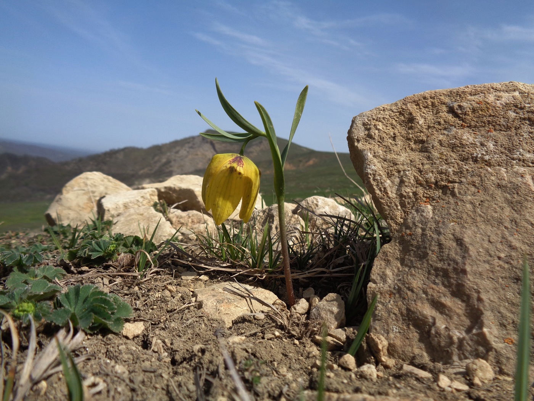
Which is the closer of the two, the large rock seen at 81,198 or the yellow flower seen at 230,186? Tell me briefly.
It looks like the yellow flower is nearer.
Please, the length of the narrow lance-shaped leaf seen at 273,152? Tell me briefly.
It comes to about 4.2 centimeters.
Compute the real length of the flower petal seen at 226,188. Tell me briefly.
close to 3.3 centimeters
